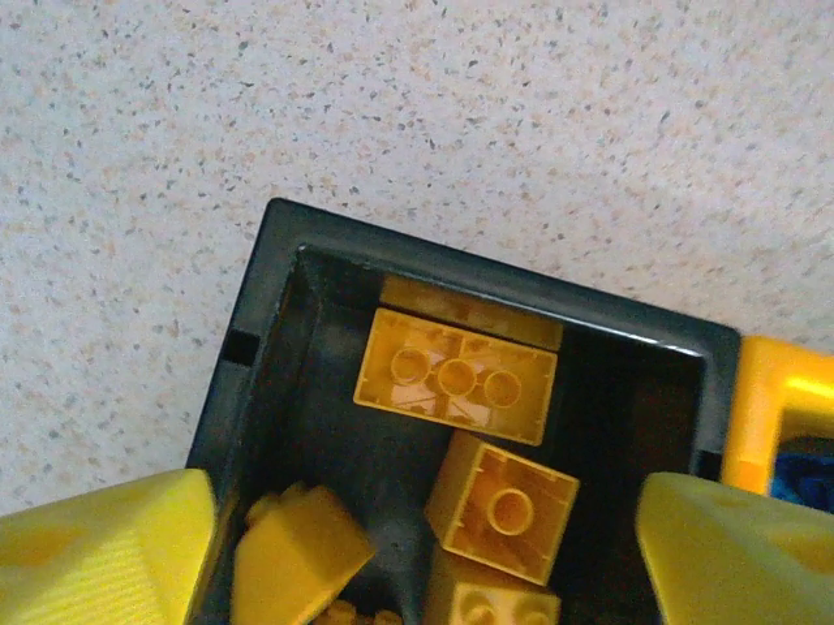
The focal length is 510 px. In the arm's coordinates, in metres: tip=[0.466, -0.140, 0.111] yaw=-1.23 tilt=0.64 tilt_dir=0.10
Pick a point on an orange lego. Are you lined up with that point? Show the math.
Orange lego: pixel (426, 370)
Where the gripper would land, going straight down: (382, 443)
Error right in the picture ~ 0.013 m
Error up in the picture ~ 0.026 m
Picture right, in the arm's axes = (cos(yaw), sin(yaw)) = (cos(-1.23), sin(-1.23)) = (0.334, -0.942)
Picture up, in the arm's axes = (-sin(yaw), cos(yaw)) = (0.942, 0.334)
Move = error right * picture right + error up * picture up = 0.013 * (0.334, -0.942) + 0.026 * (0.942, 0.334) = (0.029, -0.004) m
New position = tip + move = (0.466, -0.140) + (0.029, -0.004) = (0.495, -0.144) m
Length of the move = sqrt(0.029**2 + (-0.004)**2) = 0.029 m
Lined up (within 0.02 m)? 0.029 >= 0.02, so no
